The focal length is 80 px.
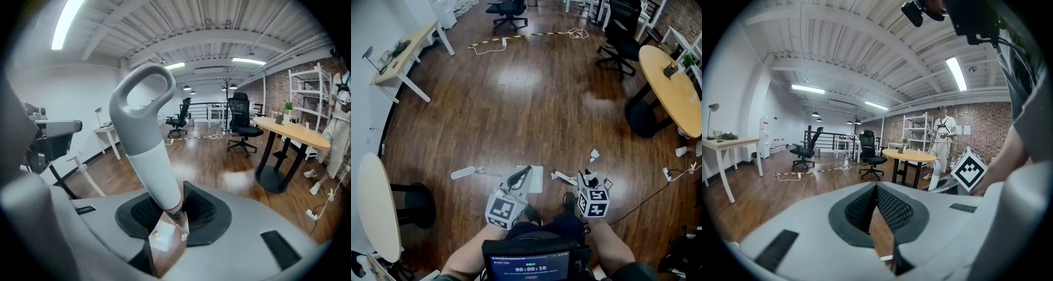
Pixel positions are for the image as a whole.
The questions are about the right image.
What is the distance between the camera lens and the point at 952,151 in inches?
101.31

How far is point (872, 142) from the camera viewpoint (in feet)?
8.240

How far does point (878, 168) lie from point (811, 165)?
2.281 meters

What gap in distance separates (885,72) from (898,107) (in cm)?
235.4

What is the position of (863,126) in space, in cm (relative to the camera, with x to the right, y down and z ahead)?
(-137.3, -126.7, 807.1)

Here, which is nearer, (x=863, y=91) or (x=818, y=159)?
(x=818, y=159)

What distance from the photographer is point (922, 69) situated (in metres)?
1.678

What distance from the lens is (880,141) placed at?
20.843 ft

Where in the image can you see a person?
(942, 139)

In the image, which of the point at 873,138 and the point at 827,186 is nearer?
the point at 827,186

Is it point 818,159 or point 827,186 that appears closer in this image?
point 827,186

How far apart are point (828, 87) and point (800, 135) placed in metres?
4.758

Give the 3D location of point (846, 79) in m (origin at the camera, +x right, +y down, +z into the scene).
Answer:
(-1.107, -2.062, 2.406)

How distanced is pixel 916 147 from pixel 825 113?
6.880 metres

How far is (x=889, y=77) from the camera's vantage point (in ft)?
8.861

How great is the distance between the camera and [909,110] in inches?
173.68

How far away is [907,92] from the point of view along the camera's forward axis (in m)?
3.628

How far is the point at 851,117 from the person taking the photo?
696.3 cm
